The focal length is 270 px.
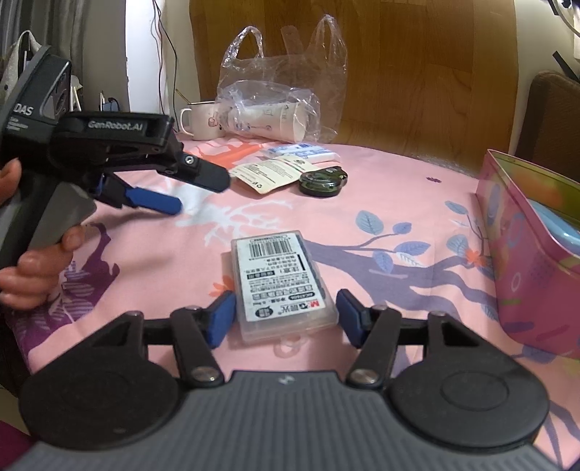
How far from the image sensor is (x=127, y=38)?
512 mm

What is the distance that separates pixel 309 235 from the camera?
0.735 ft

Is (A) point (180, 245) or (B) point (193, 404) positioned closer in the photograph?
(B) point (193, 404)

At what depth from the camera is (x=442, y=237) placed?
0.22 m

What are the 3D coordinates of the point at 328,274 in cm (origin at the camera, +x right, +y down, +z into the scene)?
(3.0, 2.8, 18.2)

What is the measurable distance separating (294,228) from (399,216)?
0.355 ft

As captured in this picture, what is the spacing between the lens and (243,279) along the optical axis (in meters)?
0.16

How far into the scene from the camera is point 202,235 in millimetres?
221

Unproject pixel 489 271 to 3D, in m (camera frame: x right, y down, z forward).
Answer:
(0.170, 0.032, 0.176)

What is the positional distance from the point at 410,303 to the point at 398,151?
0.41 metres

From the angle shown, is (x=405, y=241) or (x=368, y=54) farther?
(x=368, y=54)

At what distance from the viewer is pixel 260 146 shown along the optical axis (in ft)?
1.54

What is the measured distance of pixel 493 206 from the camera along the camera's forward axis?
0.22m

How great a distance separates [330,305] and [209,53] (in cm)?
70.3

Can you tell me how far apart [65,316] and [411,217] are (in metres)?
0.31

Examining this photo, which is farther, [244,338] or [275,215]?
[275,215]

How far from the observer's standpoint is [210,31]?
53.1 centimetres

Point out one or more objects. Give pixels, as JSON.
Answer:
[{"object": "clear plastic case", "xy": [281, 283]}, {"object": "pink tin", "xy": [522, 253]}]
